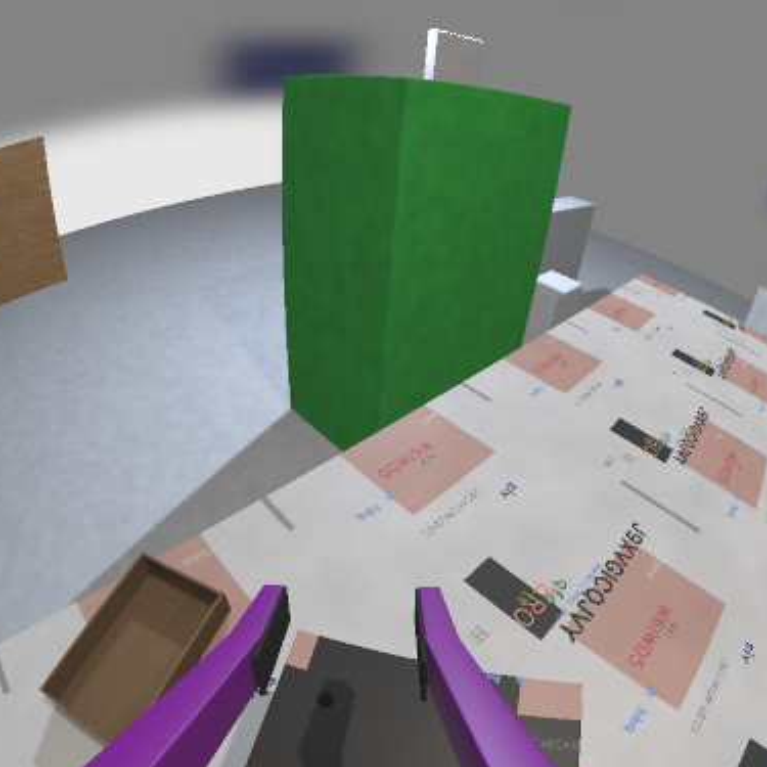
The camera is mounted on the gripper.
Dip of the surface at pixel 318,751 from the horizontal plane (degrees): 0
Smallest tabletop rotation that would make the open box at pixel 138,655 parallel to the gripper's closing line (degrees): 71
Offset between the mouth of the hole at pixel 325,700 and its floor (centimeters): 0.9
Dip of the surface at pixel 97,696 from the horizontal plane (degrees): 0
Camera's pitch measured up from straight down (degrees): 54
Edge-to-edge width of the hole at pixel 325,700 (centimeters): 0.6
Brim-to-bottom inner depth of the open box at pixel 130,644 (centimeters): 1.6
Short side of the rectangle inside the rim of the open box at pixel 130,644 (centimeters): 5.1
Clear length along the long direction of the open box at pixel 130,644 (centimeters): 9.2
